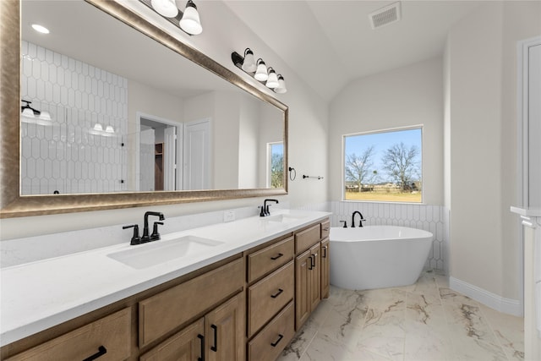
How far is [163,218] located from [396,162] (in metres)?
3.61

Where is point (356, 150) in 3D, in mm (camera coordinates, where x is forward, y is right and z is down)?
(4074, 1458, -517)

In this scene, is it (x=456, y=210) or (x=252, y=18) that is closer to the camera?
(x=252, y=18)

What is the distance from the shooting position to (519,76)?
216cm

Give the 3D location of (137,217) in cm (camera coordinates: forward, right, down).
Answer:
(130, -72, 20)

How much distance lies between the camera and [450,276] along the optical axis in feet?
9.04

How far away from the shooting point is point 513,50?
7.22 feet

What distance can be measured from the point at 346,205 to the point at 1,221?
153 inches

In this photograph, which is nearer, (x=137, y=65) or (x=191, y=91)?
(x=137, y=65)

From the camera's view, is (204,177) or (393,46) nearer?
(204,177)

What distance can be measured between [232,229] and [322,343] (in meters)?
1.14

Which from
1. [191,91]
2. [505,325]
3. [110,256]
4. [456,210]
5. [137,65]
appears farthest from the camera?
[456,210]

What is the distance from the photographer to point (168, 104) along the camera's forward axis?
5.07ft

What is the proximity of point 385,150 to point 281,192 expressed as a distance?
7.09 ft

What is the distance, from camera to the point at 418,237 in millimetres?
2805

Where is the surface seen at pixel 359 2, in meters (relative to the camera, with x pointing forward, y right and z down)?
(2.35, 0.87, -1.74)

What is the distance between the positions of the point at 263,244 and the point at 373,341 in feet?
4.21

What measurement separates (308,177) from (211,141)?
72.1 inches

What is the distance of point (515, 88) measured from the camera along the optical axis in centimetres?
219

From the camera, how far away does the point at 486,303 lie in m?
2.35

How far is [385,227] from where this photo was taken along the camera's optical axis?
3.42 meters

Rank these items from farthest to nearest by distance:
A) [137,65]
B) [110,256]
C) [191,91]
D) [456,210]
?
[456,210], [191,91], [137,65], [110,256]

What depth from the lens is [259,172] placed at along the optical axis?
2357 millimetres
